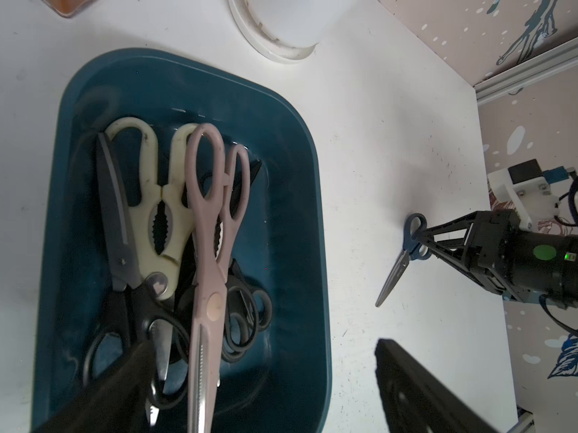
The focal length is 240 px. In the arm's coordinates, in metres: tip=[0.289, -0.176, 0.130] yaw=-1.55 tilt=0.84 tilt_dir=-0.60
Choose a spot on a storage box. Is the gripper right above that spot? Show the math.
Storage box: pixel (313, 210)
Going straight down, the gripper lands at: (204, 315)
Offset right in the image ≈ 0.079 m
Offset up in the image ≈ 0.069 m
Image right, in the arm's axes = (cos(yaw), sin(yaw)) = (cos(-1.55), sin(-1.55)) = (0.021, -1.000)
Image up, in the arm's axes = (-sin(yaw), cos(yaw)) = (1.000, 0.021)
Move = offset right * image right + offset up * image up = 0.079 * (0.021, -1.000) + 0.069 * (1.000, 0.021) = (0.071, -0.078) m
Target = tip + move = (0.289, -0.176) + (0.071, -0.078) = (0.360, -0.254) m
Length of the move = sqrt(0.071^2 + (-0.078)^2) = 0.105 m
Lined up (within 0.02 m)? 0.105 >= 0.02, so no
